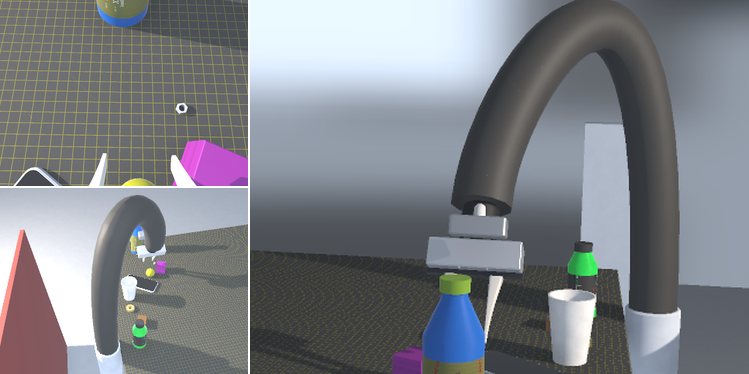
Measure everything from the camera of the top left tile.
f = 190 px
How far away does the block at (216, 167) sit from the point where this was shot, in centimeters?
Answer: 14.0 cm.
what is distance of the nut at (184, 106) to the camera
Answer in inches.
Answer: 7.6 in.
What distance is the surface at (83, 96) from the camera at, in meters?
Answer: 0.198 m.
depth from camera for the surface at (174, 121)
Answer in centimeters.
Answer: 19.1 cm.
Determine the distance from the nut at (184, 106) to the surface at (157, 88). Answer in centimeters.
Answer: 3.2 cm.
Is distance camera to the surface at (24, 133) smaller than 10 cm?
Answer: No.
